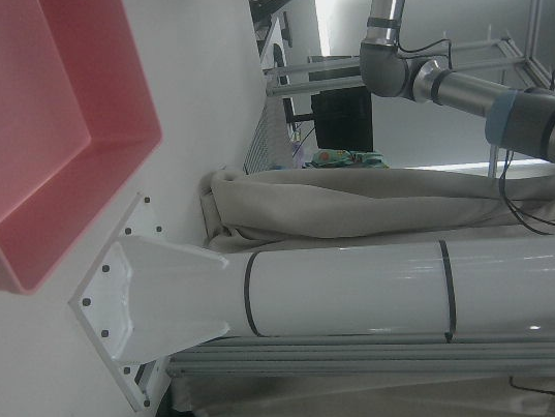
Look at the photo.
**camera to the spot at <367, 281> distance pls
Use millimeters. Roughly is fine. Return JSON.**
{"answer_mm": 619}

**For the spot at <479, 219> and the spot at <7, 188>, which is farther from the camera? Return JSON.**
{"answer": "spot at <479, 219>"}

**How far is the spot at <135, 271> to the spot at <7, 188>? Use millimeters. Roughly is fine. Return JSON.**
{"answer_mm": 240}

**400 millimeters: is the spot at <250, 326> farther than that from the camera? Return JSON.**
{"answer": true}

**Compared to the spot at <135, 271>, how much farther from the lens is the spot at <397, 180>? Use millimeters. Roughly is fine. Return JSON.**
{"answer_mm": 359}

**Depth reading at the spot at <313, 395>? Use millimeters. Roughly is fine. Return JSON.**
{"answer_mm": 1368}

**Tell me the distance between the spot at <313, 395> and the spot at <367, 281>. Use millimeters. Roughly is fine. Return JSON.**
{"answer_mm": 870}

